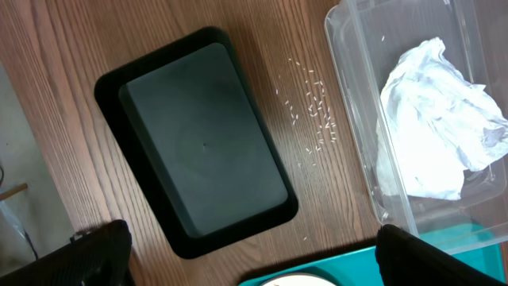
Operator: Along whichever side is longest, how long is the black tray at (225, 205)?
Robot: around 28.5cm
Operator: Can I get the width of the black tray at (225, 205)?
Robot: around 19.0cm
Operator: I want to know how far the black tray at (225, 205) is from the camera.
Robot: around 38.7cm
